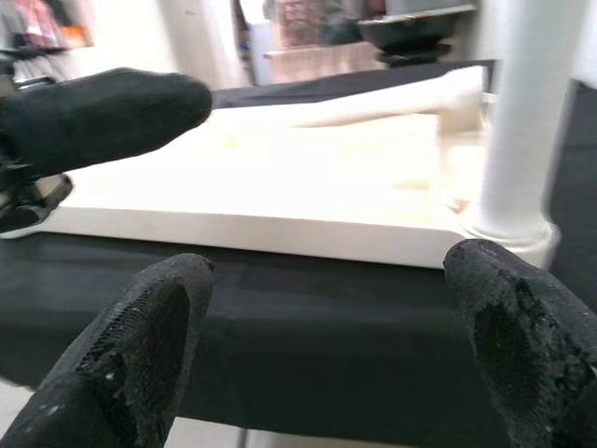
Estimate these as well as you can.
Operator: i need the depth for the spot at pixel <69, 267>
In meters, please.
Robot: 0.358 meters
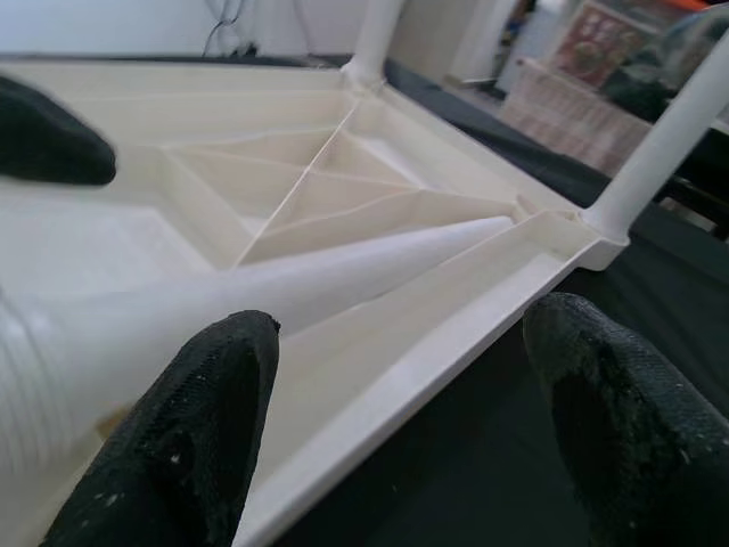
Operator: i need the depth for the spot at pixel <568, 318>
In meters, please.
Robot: 0.085 meters
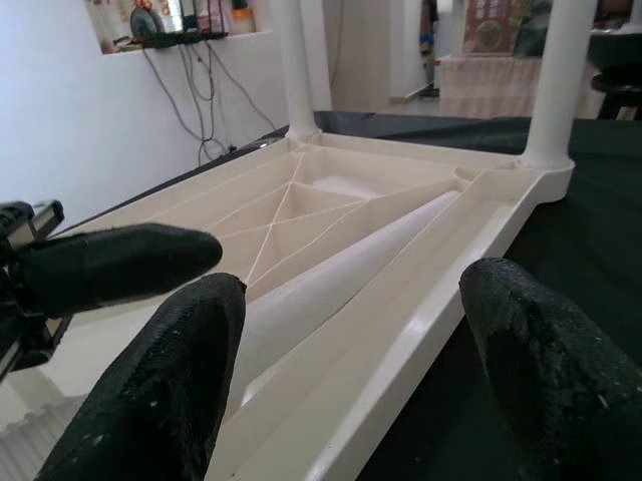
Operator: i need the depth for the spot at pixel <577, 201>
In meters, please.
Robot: 0.417 meters
